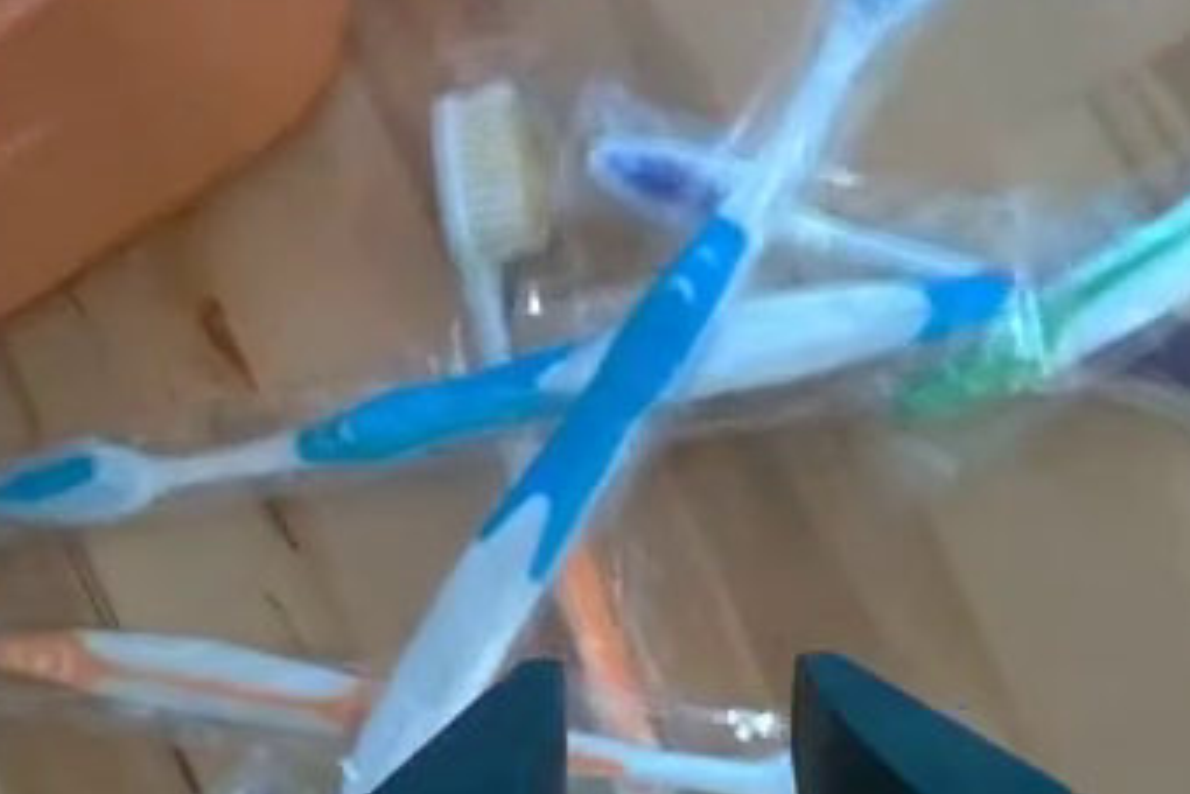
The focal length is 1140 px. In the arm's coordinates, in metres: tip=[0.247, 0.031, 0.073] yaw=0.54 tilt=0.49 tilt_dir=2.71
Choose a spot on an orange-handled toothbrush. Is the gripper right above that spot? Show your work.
Orange-handled toothbrush: pixel (323, 683)
Where the gripper would land: (797, 631)
Gap right in the picture: about -0.085 m
Gap up in the picture: about -0.012 m
Picture right, in the arm's axes = (cos(yaw), sin(yaw)) = (cos(0.54), sin(0.54)) = (0.858, 0.514)
Picture up, in the arm's axes = (-sin(yaw), cos(yaw)) = (-0.514, 0.858)
Move = gap right * picture right + gap up * picture up = -0.085 * (0.858, 0.514) + (-0.012) * (-0.514, 0.858) = (-0.067, -0.054) m
Target = tip + move = (0.247, 0.031) + (-0.067, -0.054) = (0.180, -0.023) m
Length of the move = sqrt((-0.067)^2 + (-0.054)^2) = 0.086 m
Lined up (within 0.02 m)? 0.086 >= 0.02, so no
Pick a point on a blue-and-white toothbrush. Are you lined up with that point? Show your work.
Blue-and-white toothbrush: pixel (621, 397)
Where the gripper would land: (797, 631)
Gap right in the picture: about -0.023 m
Gap up in the picture: about 0.036 m
Picture right, in the arm's axes = (cos(yaw), sin(yaw)) = (cos(0.54), sin(0.54)) = (0.858, 0.514)
Picture up, in the arm's axes = (-sin(yaw), cos(yaw)) = (-0.514, 0.858)
Move = gap right * picture right + gap up * picture up = -0.023 * (0.858, 0.514) + 0.036 * (-0.514, 0.858) = (-0.038, 0.019) m
Target = tip + move = (0.247, 0.031) + (-0.038, 0.019) = (0.209, 0.050) m
Length of the move = sqrt((-0.038)^2 + 0.019^2) = 0.042 m
Lined up (within 0.02 m)? 0.042 >= 0.02, so no
